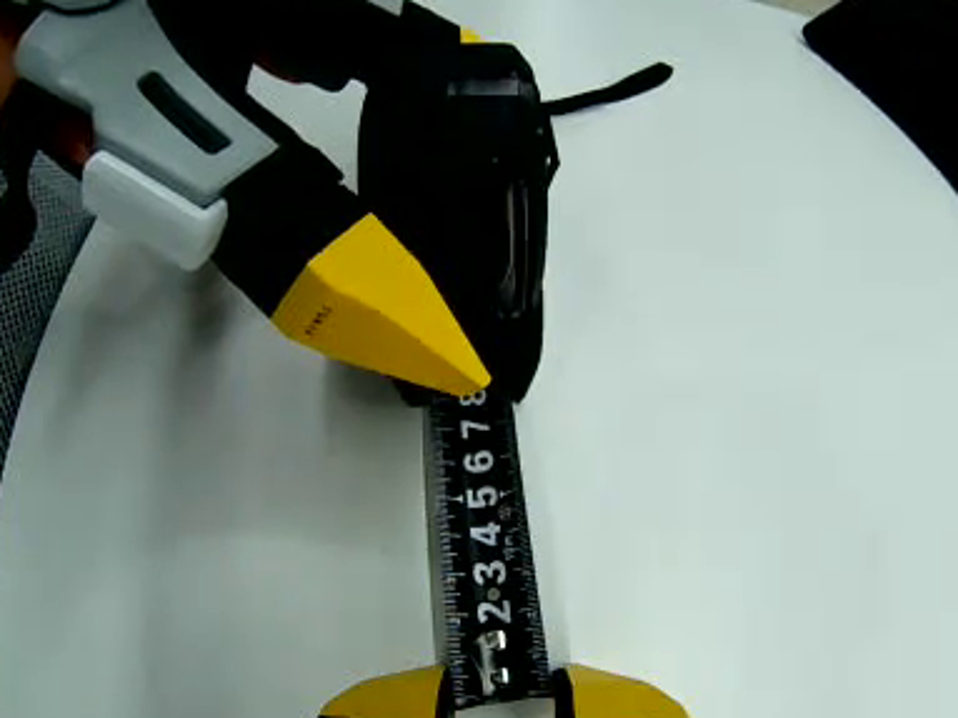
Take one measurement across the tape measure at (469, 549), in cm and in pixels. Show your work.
Physical size ~ 2.3 cm
Endpoints: (431, 555), (530, 541)
Size in pixels = sqrt((530 - 431)**2 + (555 - 541)**2) = 100 px
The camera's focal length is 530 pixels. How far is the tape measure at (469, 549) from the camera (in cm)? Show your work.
Distance = focal length * physical size / size in pixels = 530 * 2.3 / 100 = 12.2 cm
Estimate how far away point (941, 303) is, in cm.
18.4
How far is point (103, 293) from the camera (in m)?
0.19
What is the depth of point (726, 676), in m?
0.12
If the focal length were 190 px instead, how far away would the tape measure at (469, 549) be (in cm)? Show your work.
Distance = focal length * physical size / size in pixels = 190 * 2.3 / 100 = 4.4 cm
